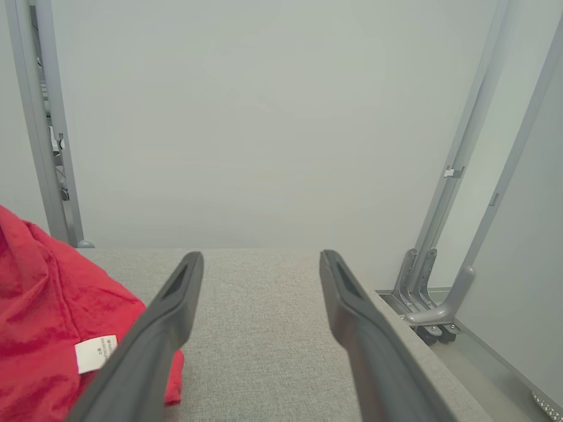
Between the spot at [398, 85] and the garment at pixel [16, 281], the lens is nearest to the garment at pixel [16, 281].
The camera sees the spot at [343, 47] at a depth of sixty-five centimetres.
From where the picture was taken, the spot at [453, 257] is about eighty-four centimetres away.
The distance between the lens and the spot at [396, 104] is seventy-one centimetres.
